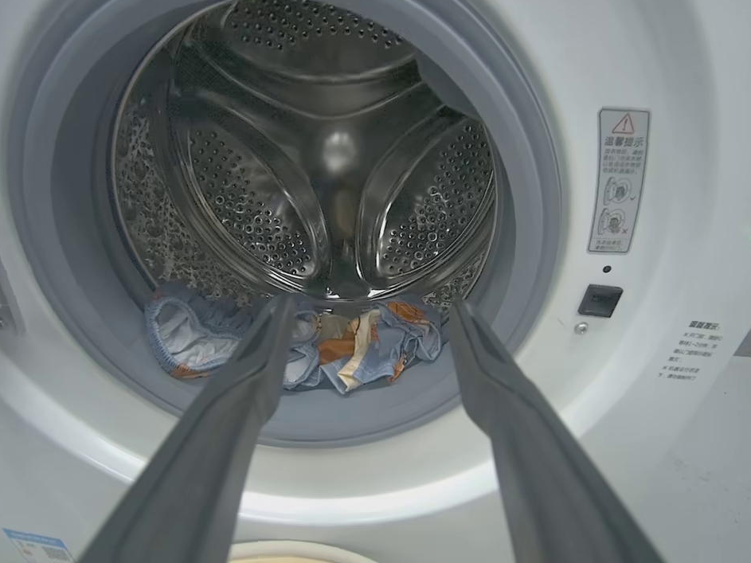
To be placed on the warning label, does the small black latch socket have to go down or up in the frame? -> up
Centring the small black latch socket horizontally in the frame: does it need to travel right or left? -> left
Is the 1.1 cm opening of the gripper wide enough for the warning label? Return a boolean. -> false
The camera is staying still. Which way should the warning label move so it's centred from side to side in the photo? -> left
